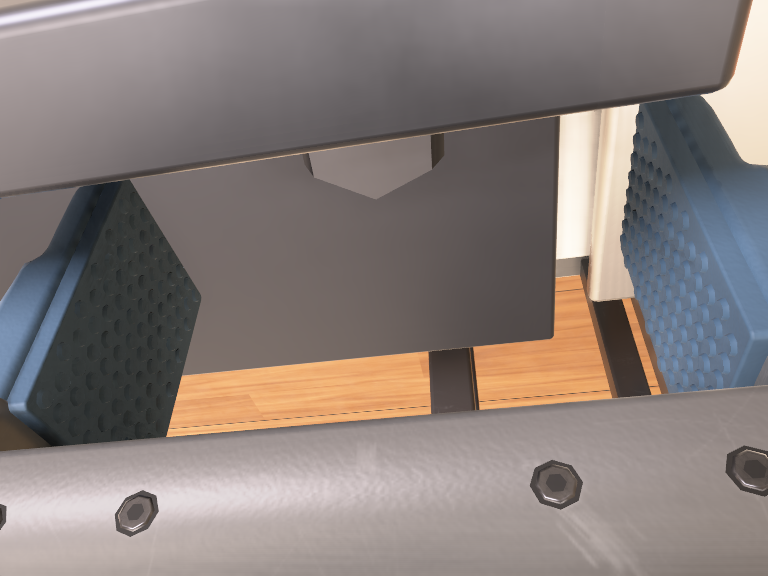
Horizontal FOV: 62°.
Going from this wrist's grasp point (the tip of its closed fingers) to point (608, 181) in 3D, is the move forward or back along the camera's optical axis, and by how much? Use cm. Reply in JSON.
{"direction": "forward", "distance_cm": 4.4}

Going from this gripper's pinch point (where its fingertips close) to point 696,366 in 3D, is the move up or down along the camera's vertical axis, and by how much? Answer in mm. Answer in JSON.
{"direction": "down", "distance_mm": 28}

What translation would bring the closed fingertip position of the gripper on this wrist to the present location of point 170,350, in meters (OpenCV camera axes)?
(-0.045, 0.029, 0.001)

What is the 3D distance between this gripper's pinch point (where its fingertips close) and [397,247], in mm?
70

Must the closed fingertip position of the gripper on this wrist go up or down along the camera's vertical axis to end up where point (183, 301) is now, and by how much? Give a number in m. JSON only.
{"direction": "down", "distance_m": 0.019}

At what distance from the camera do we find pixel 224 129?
65mm

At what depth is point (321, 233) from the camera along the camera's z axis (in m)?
0.196

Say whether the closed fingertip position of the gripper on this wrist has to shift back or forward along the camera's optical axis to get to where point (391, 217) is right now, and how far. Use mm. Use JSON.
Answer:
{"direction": "forward", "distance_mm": 61}

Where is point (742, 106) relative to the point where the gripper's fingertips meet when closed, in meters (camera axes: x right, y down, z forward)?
(0.087, -0.029, 0.025)

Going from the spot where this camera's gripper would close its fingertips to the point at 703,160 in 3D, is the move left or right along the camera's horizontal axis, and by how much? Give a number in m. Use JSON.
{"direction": "right", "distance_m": 0.047}

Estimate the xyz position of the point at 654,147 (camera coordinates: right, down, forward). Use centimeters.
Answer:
(4.4, -2.3, 10.4)

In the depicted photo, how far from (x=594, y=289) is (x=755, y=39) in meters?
0.087

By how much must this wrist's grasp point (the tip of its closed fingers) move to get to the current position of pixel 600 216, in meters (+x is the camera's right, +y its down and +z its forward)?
(0.062, -0.005, 0.054)

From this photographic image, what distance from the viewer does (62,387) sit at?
0.316ft

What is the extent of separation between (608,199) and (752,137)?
0.123 feet

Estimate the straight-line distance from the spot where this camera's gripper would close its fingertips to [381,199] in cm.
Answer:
5.6

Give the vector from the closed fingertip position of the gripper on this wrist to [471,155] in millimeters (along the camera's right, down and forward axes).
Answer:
(23, -20, 43)

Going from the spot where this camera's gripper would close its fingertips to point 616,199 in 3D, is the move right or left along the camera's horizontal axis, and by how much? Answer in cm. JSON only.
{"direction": "right", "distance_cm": 6.5}

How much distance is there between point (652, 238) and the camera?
0.110 metres
